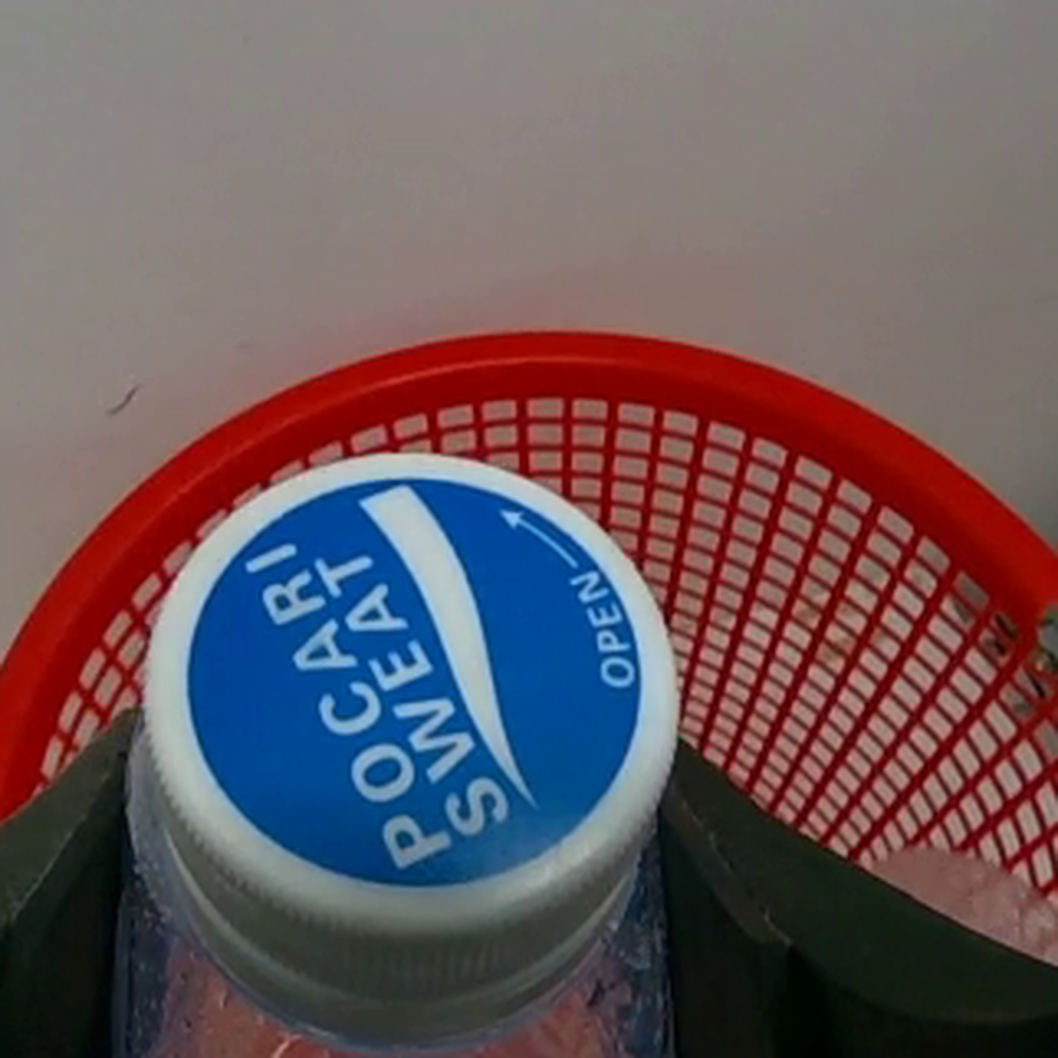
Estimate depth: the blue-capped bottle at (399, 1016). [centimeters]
~8.8 cm
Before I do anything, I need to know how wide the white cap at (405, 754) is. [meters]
~0.036 m
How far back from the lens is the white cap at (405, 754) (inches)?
~3.4 in
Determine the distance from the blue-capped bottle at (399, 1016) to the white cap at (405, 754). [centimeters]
~1.8 cm
